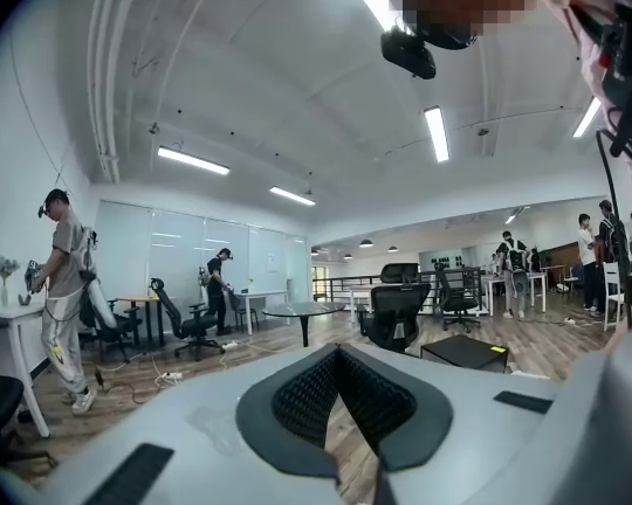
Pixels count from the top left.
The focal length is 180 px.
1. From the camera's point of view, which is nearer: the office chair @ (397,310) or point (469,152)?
The nearer one is the office chair @ (397,310).
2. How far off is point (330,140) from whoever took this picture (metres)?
Somewhere near 3.251 m.
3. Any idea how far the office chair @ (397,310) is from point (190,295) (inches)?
Around 142.8 in.
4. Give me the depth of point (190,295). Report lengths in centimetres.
Around 309.3 cm.
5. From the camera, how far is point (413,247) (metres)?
Maybe 5.744 m.
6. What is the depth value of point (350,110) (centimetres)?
Point (350,110) sits about 248.7 cm away.
